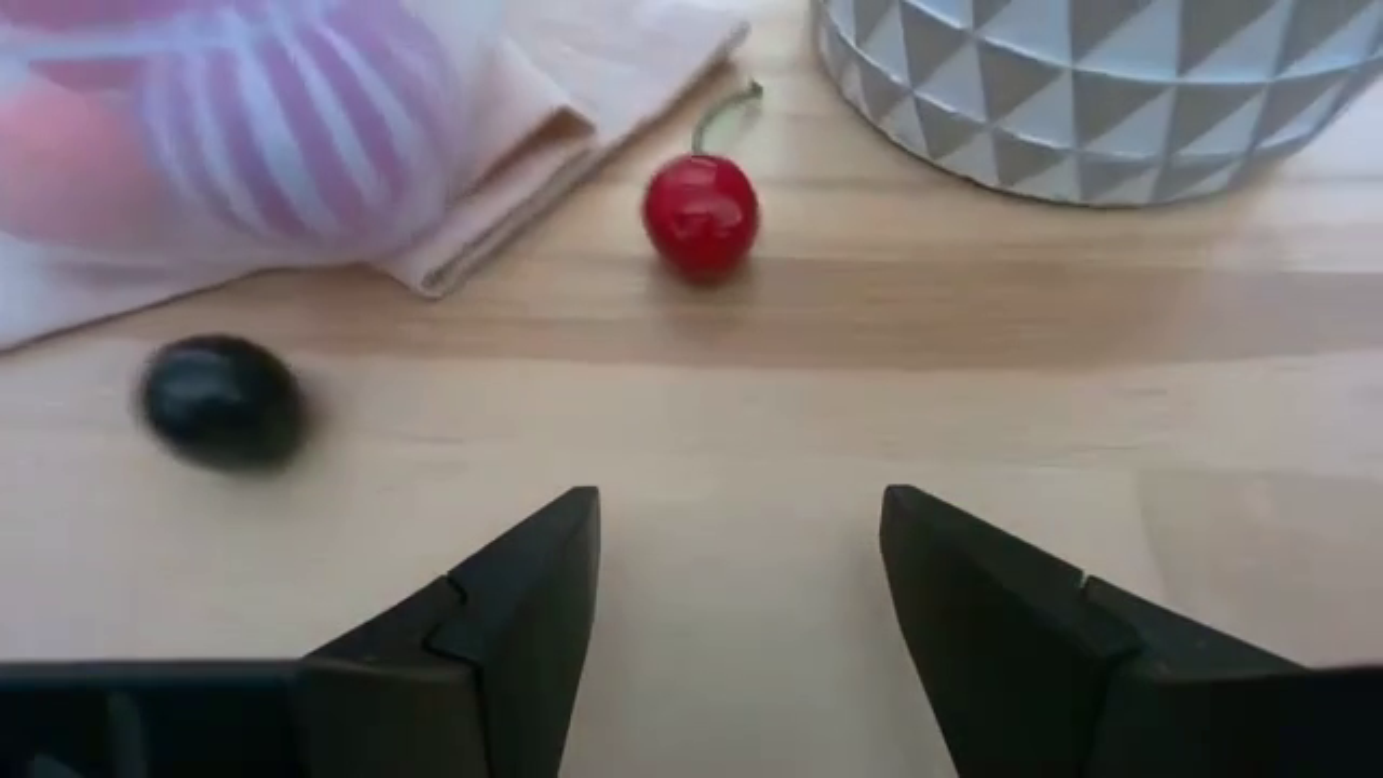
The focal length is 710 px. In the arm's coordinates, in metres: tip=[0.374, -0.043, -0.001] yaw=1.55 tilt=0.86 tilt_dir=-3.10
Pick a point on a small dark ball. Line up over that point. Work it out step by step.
Small dark ball: at (223, 400)
Going straight down, the gripper lands at: (756, 530)
Offset right in the picture ≈ -0.088 m
Offset up in the picture ≈ 0.019 m
Picture right, in the arm's axes = (cos(yaw), sin(yaw)) = (cos(1.55), sin(1.55)) = (0.021, 1.000)
Picture up, in the arm's axes = (-sin(yaw), cos(yaw)) = (-1.000, 0.021)
Move = offset right × picture right + offset up × picture up = -0.088 × (0.021, 1.000) + 0.019 × (-1.000, 0.021) = (-0.021, -0.088) m
Target = tip + move = (0.374, -0.043) + (-0.021, -0.088) = (0.353, -0.131) m
Distance to move = √((-0.021)² + (-0.088)²) = 0.090 m
Lined up to begin with (within 0.02 m)? 0.090 ≥ 0.02, so no
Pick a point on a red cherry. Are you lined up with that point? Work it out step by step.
Red cherry: at (703, 217)
Going straight down, the gripper lands at: (756, 530)
Offset right in the picture ≈ -0.008 m
Offset up in the picture ≈ 0.056 m
Picture right, in the arm's axes = (cos(yaw), sin(yaw)) = (cos(1.55), sin(1.55)) = (0.021, 1.000)
Picture up, in the arm's axes = (-sin(yaw), cos(yaw)) = (-1.000, 0.021)
Move = offset right × picture right + offset up × picture up = -0.008 × (0.021, 1.000) + 0.056 × (-1.000, 0.021) = (-0.056, -0.007) m
Target = tip + move = (0.374, -0.043) + (-0.056, -0.007) = (0.318, -0.050) m
Distance to move = √((-0.056)² + (-0.007)²) = 0.056 m
Lined up (within 0.02 m)? 0.056 ≥ 0.02, so no
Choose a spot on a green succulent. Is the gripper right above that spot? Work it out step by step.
Green succulent: at (1103, 89)
Going straight down, the gripper lands at: (756, 530)
Offset right in the picture ≈ 0.064 m
Offset up in the picture ≈ 0.073 m
Picture right, in the arm's axes = (cos(yaw), sin(yaw)) = (cos(1.55), sin(1.55)) = (0.021, 1.000)
Picture up, in the arm's axes = (-sin(yaw), cos(yaw)) = (-1.000, 0.021)
Move = offset right × picture right + offset up × picture up = 0.064 × (0.021, 1.000) + 0.073 × (-1.000, 0.021) = (-0.072, 0.066) m
Target = tip + move = (0.374, -0.043) + (-0.072, 0.066) = (0.302, 0.023) m
Distance to move = √((-0.072)² + 0.066²) = 0.098 m
Lined up (within 0.02 m)? 0.098 ≥ 0.02, so no
